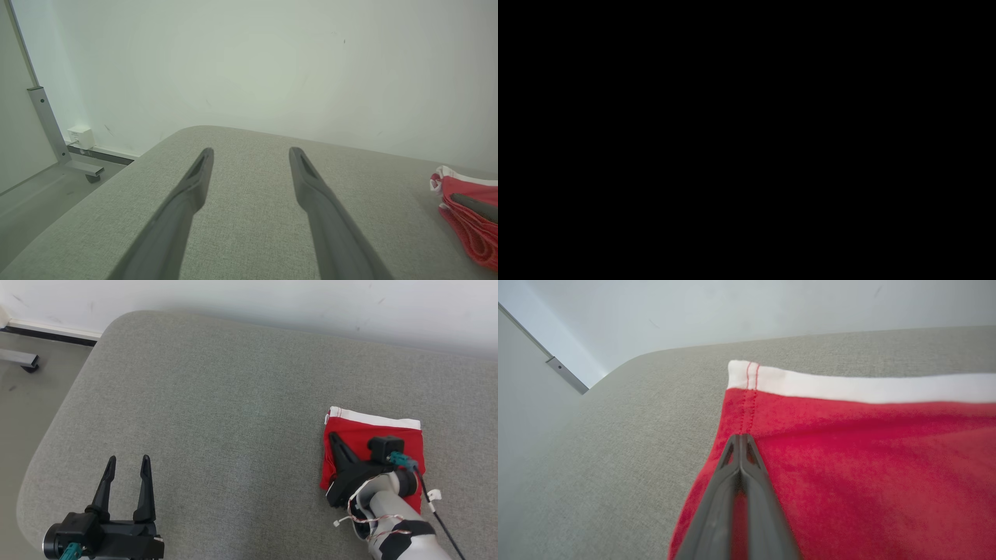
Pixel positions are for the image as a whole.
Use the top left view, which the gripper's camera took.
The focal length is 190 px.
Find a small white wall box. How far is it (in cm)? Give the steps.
Location: (81, 136)
Edge pixels: (78, 125), (85, 149)
Apparent size = √((85 − 78)² + (149 − 125)²) = 25 px
Real size ≈ 11.6 cm
Depth = focal length × real size ÷ apparent size = 190 × 11.6 ÷ 25 = 88.2 cm
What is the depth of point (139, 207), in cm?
26.1
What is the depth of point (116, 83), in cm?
71.1
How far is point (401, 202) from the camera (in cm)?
28.9
